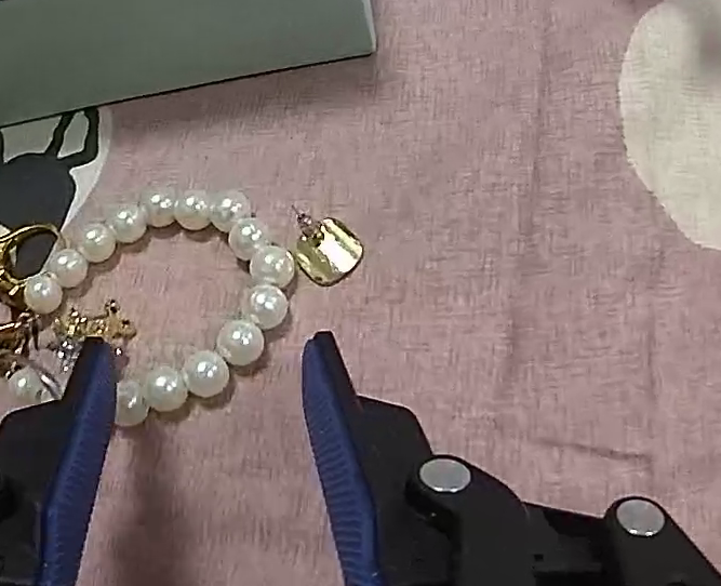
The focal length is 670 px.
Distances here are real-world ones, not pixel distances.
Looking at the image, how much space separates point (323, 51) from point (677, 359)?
0.375 feet

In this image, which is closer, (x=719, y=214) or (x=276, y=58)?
(x=719, y=214)

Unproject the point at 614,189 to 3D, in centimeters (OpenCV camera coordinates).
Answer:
(5.7, -2.0, 13.8)

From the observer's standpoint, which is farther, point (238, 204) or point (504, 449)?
point (238, 204)

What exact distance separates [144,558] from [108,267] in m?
0.07

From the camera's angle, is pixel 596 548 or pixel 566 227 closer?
pixel 596 548

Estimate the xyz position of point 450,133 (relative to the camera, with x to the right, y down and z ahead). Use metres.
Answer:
(0.022, -0.037, 0.153)

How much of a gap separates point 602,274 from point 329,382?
0.06 metres

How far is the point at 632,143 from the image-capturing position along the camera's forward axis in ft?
0.46

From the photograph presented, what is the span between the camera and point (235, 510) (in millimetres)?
124

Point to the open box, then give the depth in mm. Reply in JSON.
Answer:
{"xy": [105, 16], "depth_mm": 145}

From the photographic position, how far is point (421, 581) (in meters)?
0.07

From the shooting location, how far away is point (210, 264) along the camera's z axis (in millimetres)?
150

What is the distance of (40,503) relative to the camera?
74mm

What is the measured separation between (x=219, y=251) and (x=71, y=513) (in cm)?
8.3

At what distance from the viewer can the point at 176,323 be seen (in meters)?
0.14

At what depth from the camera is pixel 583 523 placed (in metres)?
0.09

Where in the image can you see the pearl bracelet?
[202,285]

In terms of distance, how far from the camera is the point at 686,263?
0.13 meters
